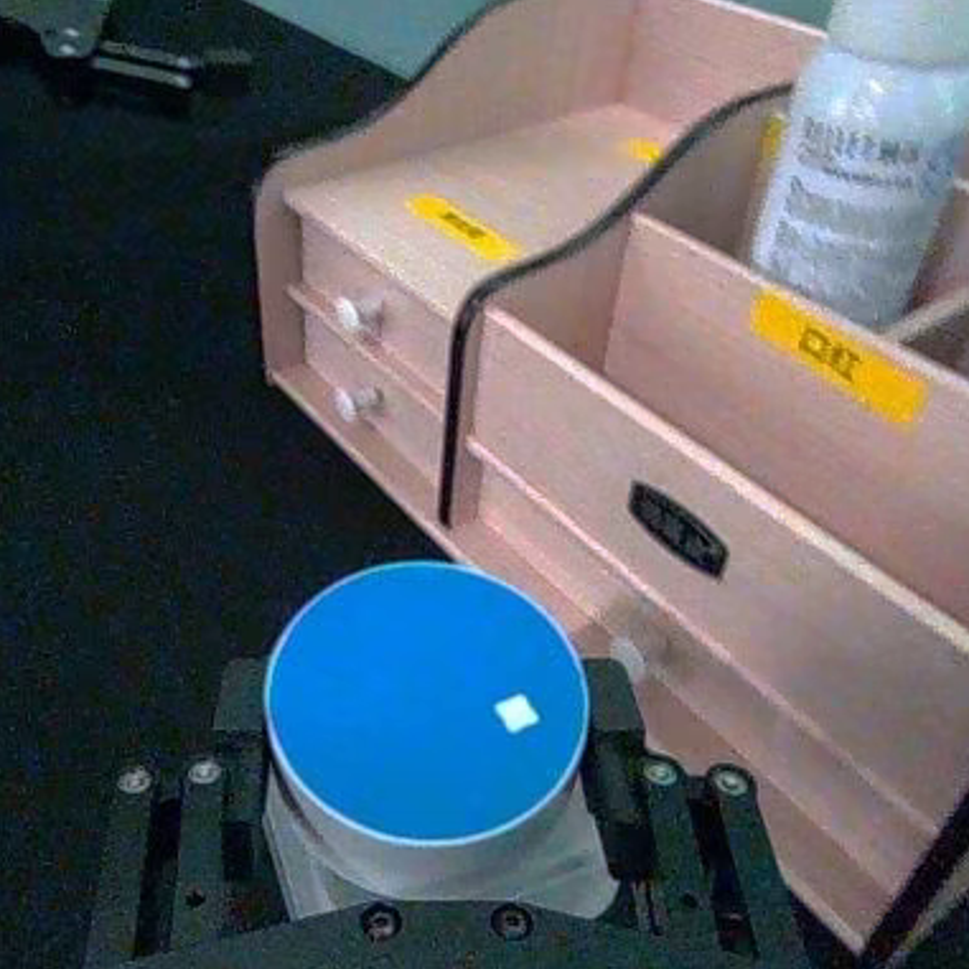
Operator: Give me the width of the blue lid, please. Report lengths in centimeters. Tell me briefly.
Robot: roughly 4.5 cm
Operator: Which is the more faraway one, the blue lid or the bottle seen at <888, 95>? Tell me briefly.
Robot: Probably the bottle.
Operator: Could you tell me how far apart the blue lid seen at <426, 693> and the bottle seen at <888, 95> really are (centimeters)? Tell me briefly.
Robot: Estimated: 18.8 cm.
